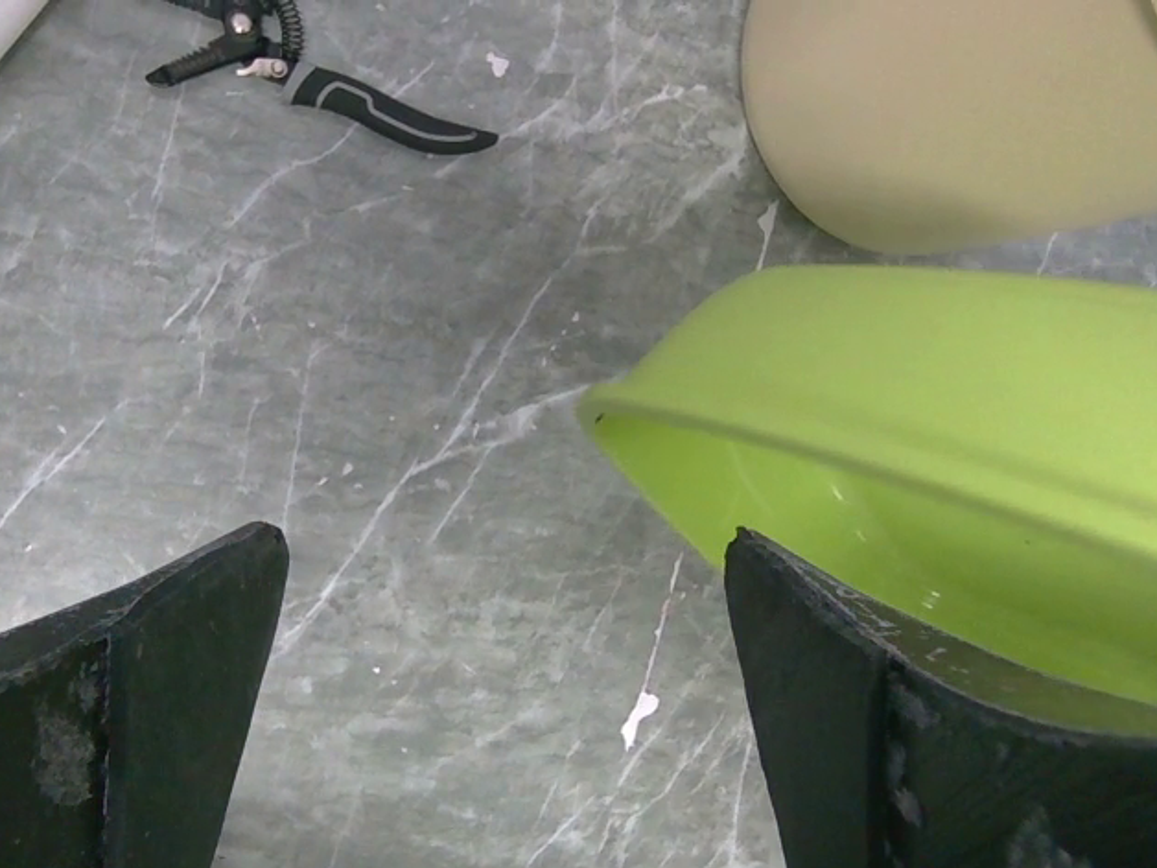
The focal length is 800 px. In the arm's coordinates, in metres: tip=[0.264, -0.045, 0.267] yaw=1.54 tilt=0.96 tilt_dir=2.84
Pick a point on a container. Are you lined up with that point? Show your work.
Container: at (968, 120)
Going straight down, the gripper lands at: (339, 491)
Gap right in the image ≈ 0.237 m
Gap up in the image ≈ 0.160 m
Image right, in the arm's axes = (cos(yaw), sin(yaw)) = (cos(1.54), sin(1.54)) = (0.031, 1.000)
Image up, in the arm's axes = (-sin(yaw), cos(yaw)) = (-1.000, 0.031)
Move = gap right * image right + gap up * image up = 0.237 * (0.031, 1.000) + 0.160 * (-1.000, 0.031) = (-0.153, 0.242) m
New position = tip + move = (0.264, -0.045) + (-0.153, 0.242) = (0.111, 0.197) m
Length of the move = sqrt((-0.153)^2 + 0.242^2) = 0.286 m
Lined up (within 0.02 m)? 0.286 >= 0.02, so no
